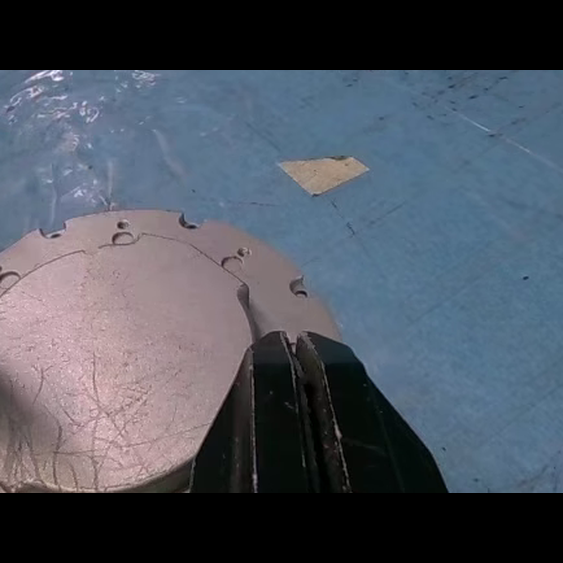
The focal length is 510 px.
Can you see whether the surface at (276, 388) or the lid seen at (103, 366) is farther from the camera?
The lid seen at (103, 366) is the more distant one.
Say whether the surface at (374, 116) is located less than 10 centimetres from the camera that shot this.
no
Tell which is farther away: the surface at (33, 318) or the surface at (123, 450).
The surface at (33, 318) is the farther one.
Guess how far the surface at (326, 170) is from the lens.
Close to 20 centimetres.
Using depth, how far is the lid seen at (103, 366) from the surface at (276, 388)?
Just about 5 centimetres.
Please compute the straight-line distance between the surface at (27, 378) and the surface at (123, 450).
I'd say 3 centimetres.
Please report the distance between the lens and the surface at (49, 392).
10 centimetres.
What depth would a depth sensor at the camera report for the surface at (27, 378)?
Roughly 10 centimetres from the viewpoint.
